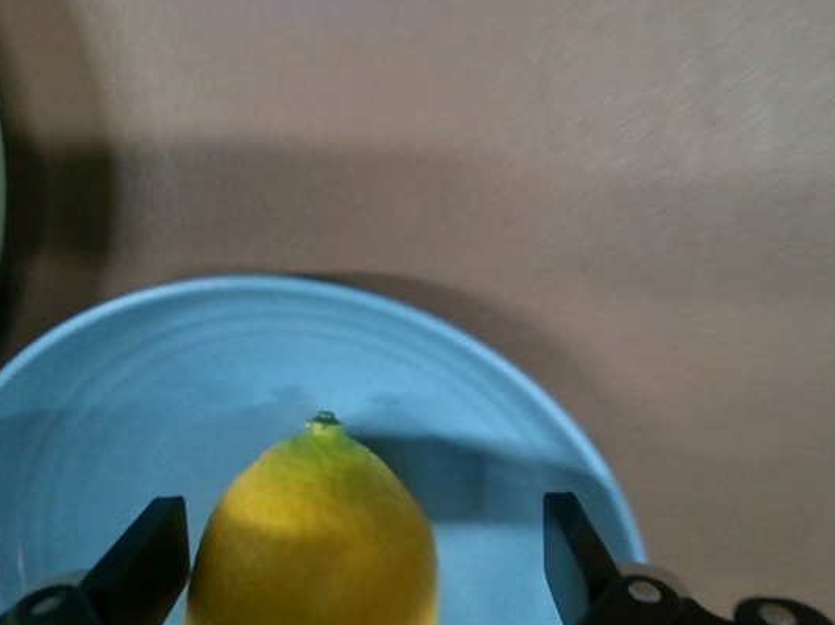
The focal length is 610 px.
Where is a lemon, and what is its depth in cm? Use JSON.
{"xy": [318, 549], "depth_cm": 12.4}
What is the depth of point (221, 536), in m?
0.13
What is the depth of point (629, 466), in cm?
17.1
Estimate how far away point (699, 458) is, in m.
0.17
